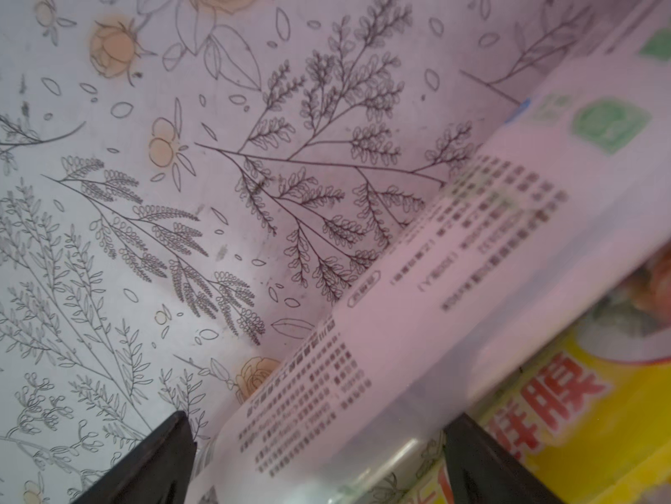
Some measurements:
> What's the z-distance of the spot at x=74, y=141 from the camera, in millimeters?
110
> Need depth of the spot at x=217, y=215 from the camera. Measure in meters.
0.113
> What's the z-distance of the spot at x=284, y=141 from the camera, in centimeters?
10.6
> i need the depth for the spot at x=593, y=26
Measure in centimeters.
9.5
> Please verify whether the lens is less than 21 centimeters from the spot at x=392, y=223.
yes
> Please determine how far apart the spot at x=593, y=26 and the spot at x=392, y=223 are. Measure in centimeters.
8.3
